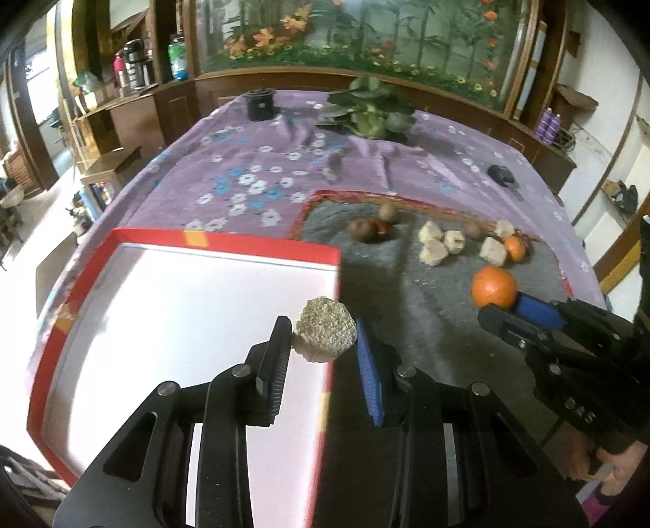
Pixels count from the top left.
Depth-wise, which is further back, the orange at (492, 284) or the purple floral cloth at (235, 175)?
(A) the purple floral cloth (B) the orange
(A) the purple floral cloth
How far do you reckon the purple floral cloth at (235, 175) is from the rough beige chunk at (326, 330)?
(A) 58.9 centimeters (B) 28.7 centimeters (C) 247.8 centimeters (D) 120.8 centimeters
(B) 28.7 centimeters
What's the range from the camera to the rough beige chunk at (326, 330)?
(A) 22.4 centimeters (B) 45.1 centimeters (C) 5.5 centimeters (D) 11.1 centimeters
(D) 11.1 centimeters
